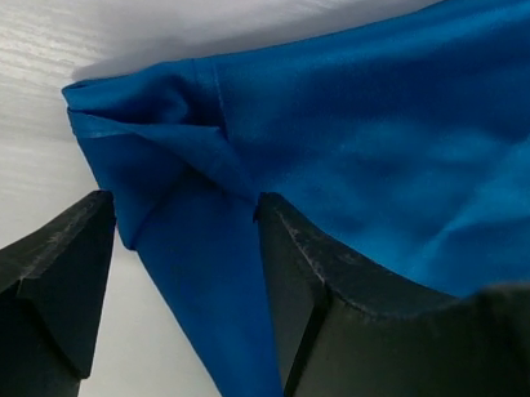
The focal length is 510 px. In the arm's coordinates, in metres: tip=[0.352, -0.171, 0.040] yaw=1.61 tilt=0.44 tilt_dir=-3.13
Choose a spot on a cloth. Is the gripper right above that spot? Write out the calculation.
Cloth: pixel (440, 134)
Going straight down, the gripper lands at: (186, 168)
Error right in the picture ≈ 0.084 m
Error up in the picture ≈ 0.011 m
Picture right, in the arm's axes = (cos(yaw), sin(yaw)) = (cos(1.61), sin(1.61)) = (-0.039, 0.999)
Picture up, in the arm's axes = (-sin(yaw), cos(yaw)) = (-0.999, -0.039)
Move = error right * picture right + error up * picture up = 0.084 * (-0.039, 0.999) + 0.011 * (-0.999, -0.039) = (-0.014, 0.083) m
Goal = tip + move = (0.352, -0.171) + (-0.014, 0.083) = (0.338, -0.088) m
Length of the move = sqrt((-0.014)^2 + 0.083^2) = 0.084 m
Lined up (within 0.02 m)? 0.084 >= 0.02, so no
